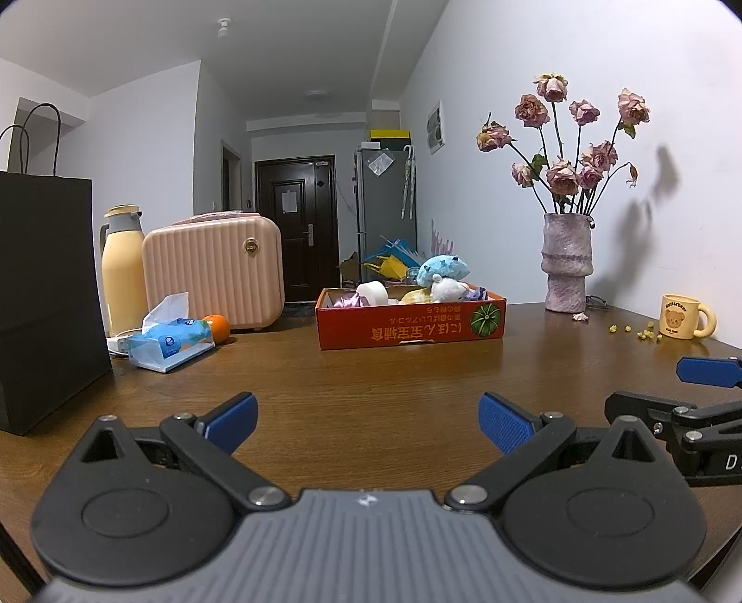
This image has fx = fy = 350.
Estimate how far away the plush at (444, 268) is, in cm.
61.4
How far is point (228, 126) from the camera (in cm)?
340.2
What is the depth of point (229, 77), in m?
2.76
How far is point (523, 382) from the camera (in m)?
0.40
